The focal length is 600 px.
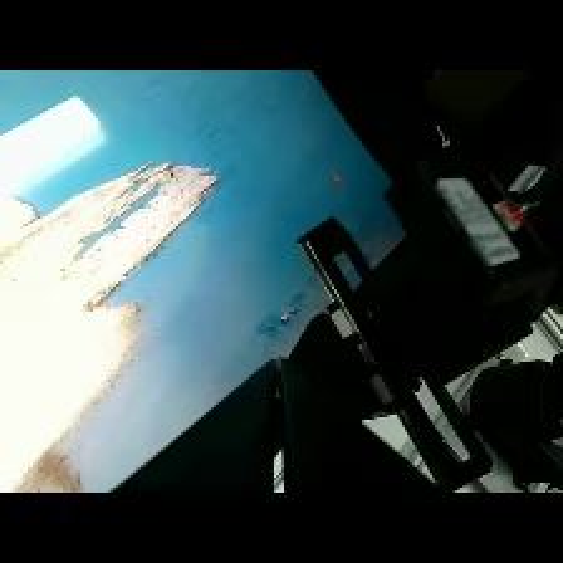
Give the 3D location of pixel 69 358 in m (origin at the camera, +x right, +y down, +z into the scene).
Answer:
(-0.174, 0.060, 0.542)

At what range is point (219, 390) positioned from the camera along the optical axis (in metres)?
0.596

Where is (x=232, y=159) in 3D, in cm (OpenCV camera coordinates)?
(-3.3, -14.6, 66.9)

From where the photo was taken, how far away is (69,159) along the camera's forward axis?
589mm

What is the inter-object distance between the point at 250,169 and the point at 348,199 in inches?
5.09

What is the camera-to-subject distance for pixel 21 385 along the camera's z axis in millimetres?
518

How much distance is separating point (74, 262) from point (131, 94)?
19.7 cm

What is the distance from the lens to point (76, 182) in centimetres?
58.6

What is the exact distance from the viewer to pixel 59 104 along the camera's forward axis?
1.961 ft

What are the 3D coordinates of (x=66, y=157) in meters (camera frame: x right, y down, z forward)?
(-0.191, -0.131, 0.588)

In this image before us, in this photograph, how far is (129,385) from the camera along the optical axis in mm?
558

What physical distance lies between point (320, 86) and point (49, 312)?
0.432 meters

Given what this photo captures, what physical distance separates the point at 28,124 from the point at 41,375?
0.796ft

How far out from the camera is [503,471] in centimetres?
70.4

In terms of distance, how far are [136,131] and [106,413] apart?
0.288 m

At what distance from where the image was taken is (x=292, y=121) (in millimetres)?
718

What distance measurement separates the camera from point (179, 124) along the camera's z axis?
2.135 feet

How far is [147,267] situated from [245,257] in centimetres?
10.8
